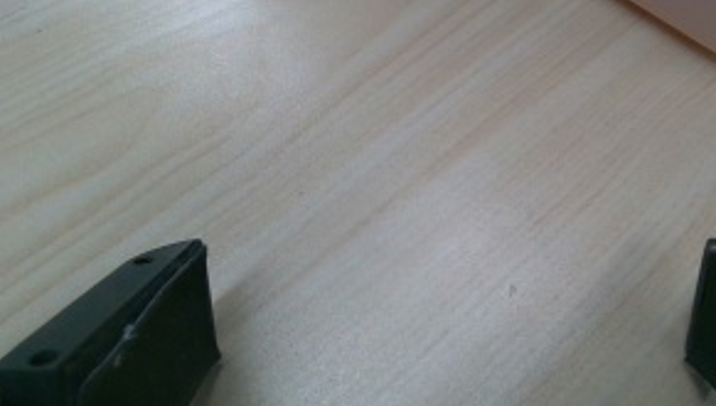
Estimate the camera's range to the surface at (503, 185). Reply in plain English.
Depth: 11.7 cm.
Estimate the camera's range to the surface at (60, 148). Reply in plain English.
Depth: 11.8 cm.
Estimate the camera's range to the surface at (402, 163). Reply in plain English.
Depth: 11.9 cm.
